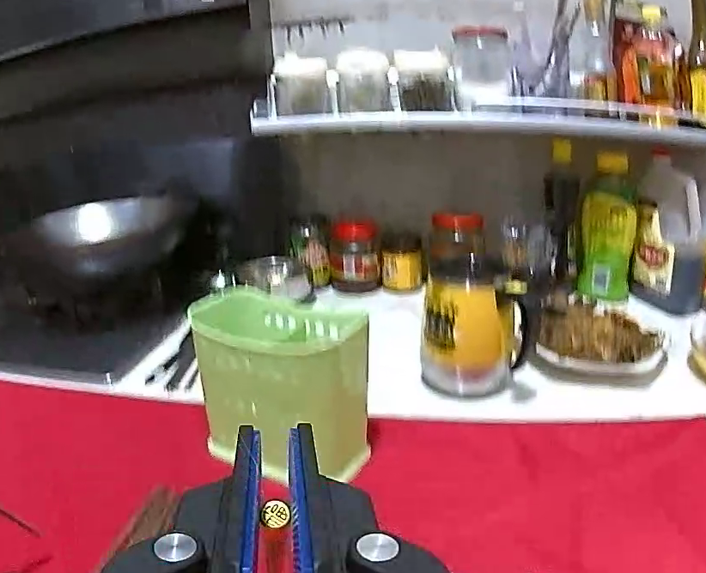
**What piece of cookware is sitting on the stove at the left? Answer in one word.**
Wok.

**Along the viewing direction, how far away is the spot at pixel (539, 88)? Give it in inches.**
about 28.3 inches

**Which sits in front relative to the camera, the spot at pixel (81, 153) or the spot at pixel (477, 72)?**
the spot at pixel (477, 72)

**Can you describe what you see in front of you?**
I see a kitchen counter with a green plastic container on a red cloth, a yellow mug-like vessel with a handle, a wok on the left, a plate of brown food, and various jars and bottles on the counter and the shelf above.

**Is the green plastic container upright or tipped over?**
The green plastic container is upright.

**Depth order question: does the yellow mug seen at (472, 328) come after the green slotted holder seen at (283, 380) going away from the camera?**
yes

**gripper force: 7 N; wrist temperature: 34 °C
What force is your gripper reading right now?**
My gripper force reading is 7 N.

